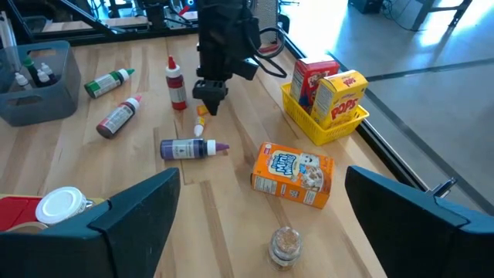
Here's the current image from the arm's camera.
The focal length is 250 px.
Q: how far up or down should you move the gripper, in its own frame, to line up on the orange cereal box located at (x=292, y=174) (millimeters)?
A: Shift 136 mm down.
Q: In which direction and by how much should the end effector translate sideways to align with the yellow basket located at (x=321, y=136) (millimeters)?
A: About 129 mm to the right.
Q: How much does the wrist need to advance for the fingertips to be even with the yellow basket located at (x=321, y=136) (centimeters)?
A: Around 33.7 cm forward.
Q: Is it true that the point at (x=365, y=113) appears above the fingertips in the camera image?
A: Yes.
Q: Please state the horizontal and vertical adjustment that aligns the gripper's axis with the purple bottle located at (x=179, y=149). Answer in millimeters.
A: It's 125 mm to the left and 118 mm down.
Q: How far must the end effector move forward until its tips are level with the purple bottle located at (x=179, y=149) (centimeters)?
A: The purple bottle located at (x=179, y=149): 30.3 cm.
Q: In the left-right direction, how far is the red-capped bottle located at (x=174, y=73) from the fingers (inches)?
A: 5.9 in to the left, more or less.
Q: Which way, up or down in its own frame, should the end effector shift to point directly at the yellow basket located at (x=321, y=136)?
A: It's down.
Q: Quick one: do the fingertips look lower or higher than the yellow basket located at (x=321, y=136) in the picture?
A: In the picture, the fingertips appear lower than the yellow basket located at (x=321, y=136).
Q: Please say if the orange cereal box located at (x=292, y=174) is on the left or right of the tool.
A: Right!
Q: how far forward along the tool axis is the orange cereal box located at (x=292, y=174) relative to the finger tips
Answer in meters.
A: The orange cereal box located at (x=292, y=174): 0.248 m.
